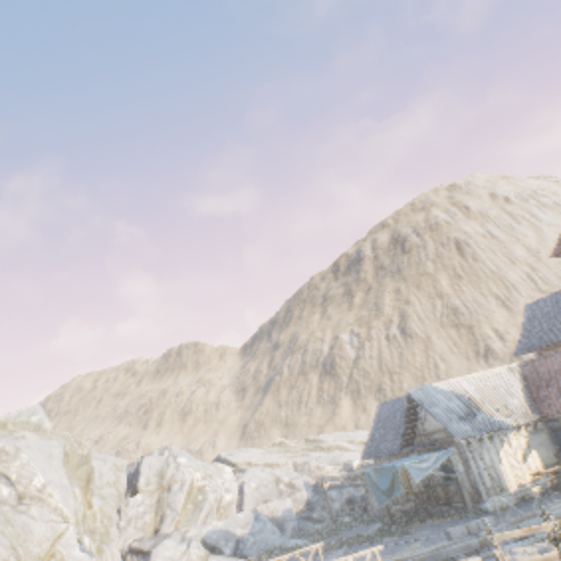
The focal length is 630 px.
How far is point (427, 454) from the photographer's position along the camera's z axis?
3297cm

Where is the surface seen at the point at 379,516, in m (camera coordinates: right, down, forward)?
(5.34, 13.69, 38.08)

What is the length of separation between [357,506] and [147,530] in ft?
44.2

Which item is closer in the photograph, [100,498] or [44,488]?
[44,488]

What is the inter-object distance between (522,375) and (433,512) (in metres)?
9.40

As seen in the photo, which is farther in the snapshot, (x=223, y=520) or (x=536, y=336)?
(x=536, y=336)

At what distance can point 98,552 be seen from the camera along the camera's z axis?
35890 mm

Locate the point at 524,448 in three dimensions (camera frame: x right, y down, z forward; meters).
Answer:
(11.92, 8.57, 34.42)

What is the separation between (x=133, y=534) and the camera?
38033 mm

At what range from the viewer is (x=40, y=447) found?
39800 millimetres

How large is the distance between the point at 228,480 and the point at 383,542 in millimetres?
15019

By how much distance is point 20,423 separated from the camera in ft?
137

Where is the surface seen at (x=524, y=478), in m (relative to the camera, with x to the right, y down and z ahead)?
(11.68, 9.87, 33.75)

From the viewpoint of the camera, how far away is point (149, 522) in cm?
3894

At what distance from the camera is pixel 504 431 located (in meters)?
34.3

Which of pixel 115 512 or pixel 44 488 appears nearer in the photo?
pixel 44 488

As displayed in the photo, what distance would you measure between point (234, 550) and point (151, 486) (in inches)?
313

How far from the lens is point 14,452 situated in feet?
124

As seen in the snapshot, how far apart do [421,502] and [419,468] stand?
3.84 metres

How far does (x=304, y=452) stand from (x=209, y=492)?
16.8 meters

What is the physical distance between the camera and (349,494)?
4340cm
